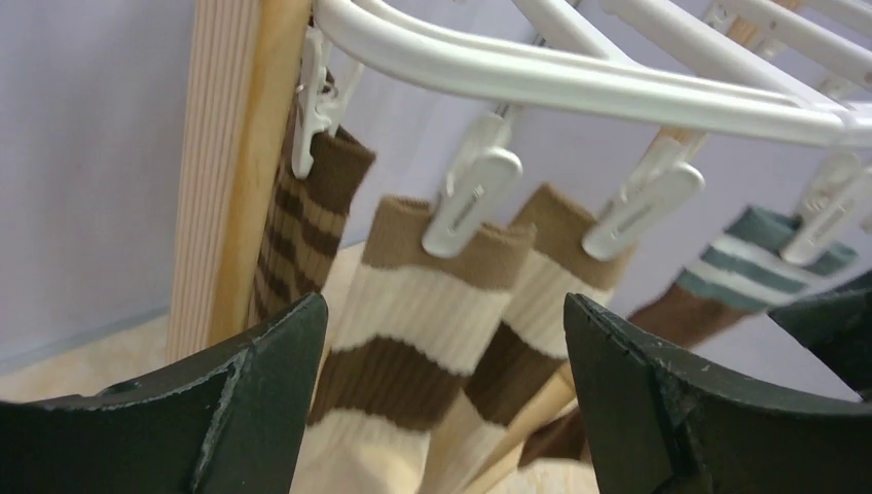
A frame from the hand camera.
Along the camera's axes (x right, y down, z forward), how many mm is the sock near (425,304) from the gripper's fingertips in x, in y, and in z? Make each value positive if it lies on that axis's positive side of the fingertips.
Answer: (-8, 5, 39)
the fingertips are the origin. camera axes are x right, y down, z forward. where is the small white clip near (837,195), in mm?
Answer: (182, -43, 53)
